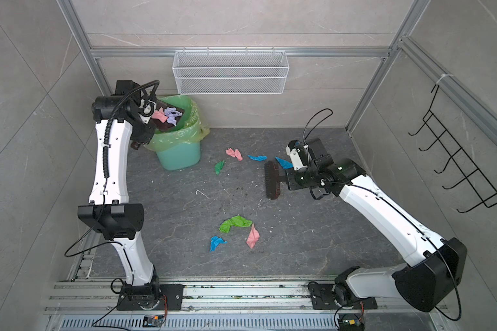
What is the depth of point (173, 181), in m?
1.035
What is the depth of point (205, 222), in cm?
91.7
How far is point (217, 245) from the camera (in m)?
0.851
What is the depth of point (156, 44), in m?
0.923
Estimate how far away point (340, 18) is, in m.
0.862
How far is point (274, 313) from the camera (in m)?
0.730
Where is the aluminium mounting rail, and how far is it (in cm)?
(209, 304), 74.3 cm
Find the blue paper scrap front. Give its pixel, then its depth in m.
(215, 241), 0.852 m
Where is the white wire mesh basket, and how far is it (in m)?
(192, 76), 0.955 m
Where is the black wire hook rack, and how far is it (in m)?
(490, 198), 0.584 m
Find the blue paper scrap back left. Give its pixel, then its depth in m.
(260, 158), 1.101 m
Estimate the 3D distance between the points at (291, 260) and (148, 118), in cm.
67.6
